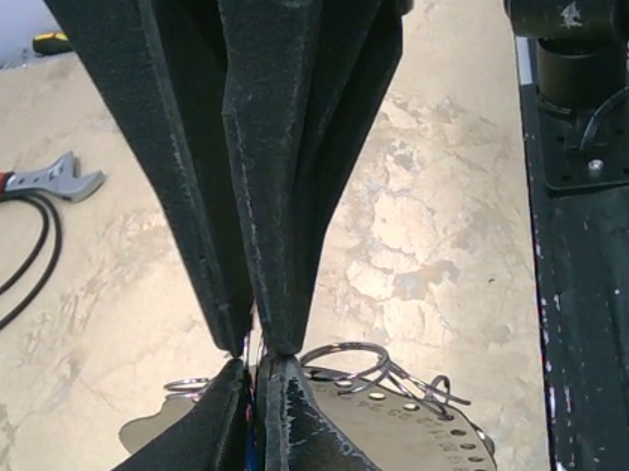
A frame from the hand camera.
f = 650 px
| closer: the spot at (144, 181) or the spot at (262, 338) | The spot at (262, 338). |
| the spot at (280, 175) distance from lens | 0.110 meters. |
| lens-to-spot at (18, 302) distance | 0.574 meters. |
